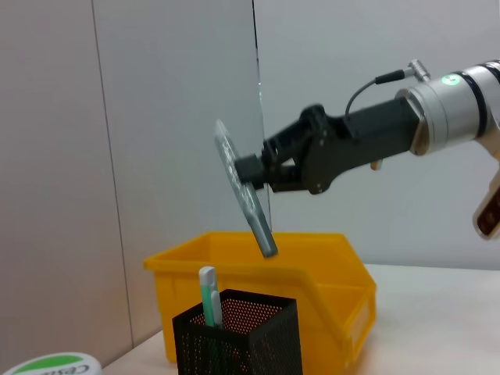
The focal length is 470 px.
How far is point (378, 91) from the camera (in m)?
0.80
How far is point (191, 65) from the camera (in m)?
0.70
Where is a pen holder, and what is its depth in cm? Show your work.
Location: (258, 343)
Edge pixels: (174, 332), (298, 332)
Apparent size = 298 - 174 = 124 px
Real size ≈ 9.7 cm
Depth = focal length × real size / apparent size = 470 × 9.7 / 124 = 36.8 cm
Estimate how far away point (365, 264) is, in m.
0.84
